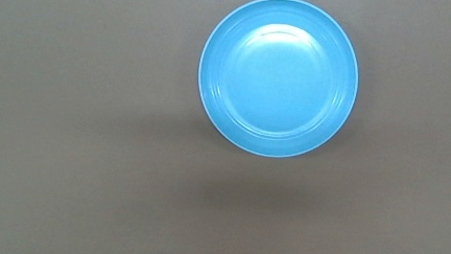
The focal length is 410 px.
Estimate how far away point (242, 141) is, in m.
0.52
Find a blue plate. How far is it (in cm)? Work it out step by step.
Pixel: (278, 77)
Endpoints: (197, 77), (358, 77)
Span in pixels = 358 - 197 = 161 px
Actual span ≈ 19.9 cm
Depth = focal length * actual span / span in pixels = 410 * 19.9 / 161 = 50.7 cm
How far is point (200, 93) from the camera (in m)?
0.50
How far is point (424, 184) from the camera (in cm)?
55.8
